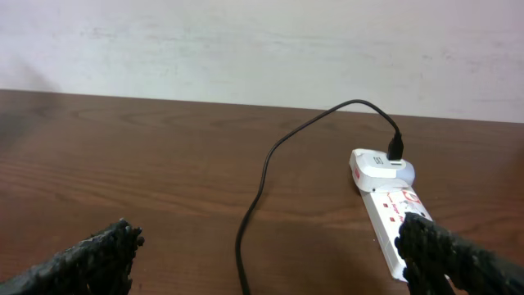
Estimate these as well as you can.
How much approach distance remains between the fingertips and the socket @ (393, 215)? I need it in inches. About 6.6 inches.
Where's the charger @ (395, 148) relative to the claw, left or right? Pretty sure it's right.
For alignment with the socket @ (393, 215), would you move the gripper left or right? Pretty sure it's right.
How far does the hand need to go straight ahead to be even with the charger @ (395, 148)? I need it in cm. 23.2 centimeters.
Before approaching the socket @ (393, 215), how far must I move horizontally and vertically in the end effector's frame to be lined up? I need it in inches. In the gripper's own frame, pointing the fingers straight at the socket @ (393, 215) calls for a shift of 5.9 inches right and 4.9 inches down.
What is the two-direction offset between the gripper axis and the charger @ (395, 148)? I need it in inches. It's 6.7 inches right and 2.8 inches down in the gripper's frame.
